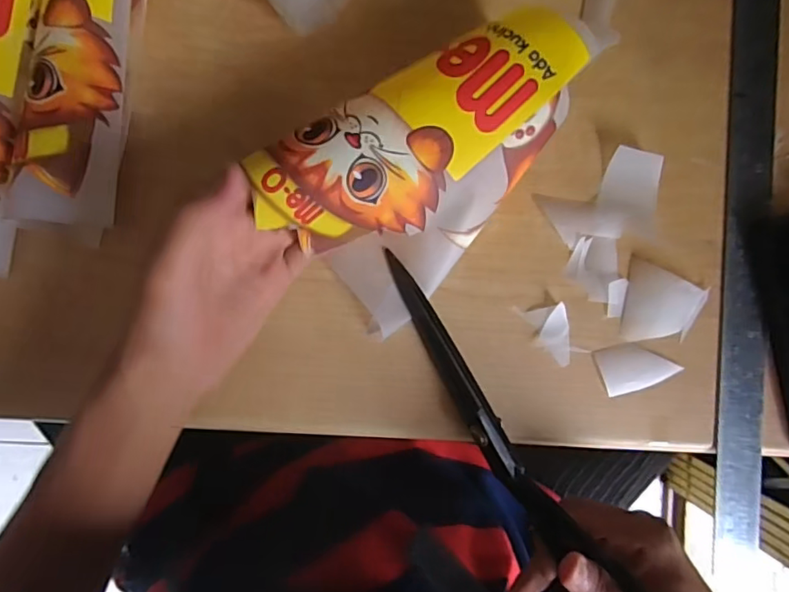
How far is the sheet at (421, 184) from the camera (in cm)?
29.8
